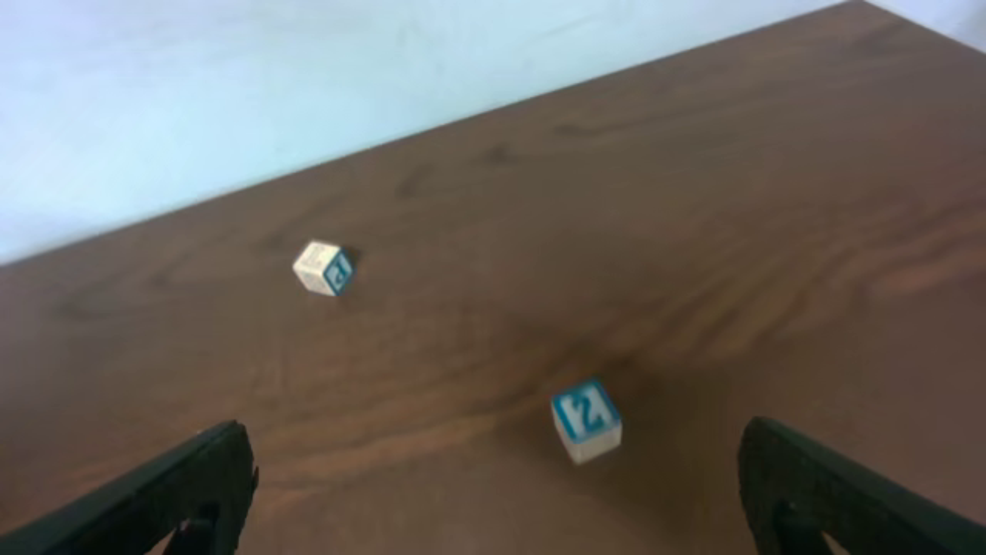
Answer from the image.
Grasp planning: width of the number block @ <587, 417> (cm)? Digits only.
3.3

Please report the distance between the lens and the number block @ <587, 417>. (in cm) Digits only.
27.2

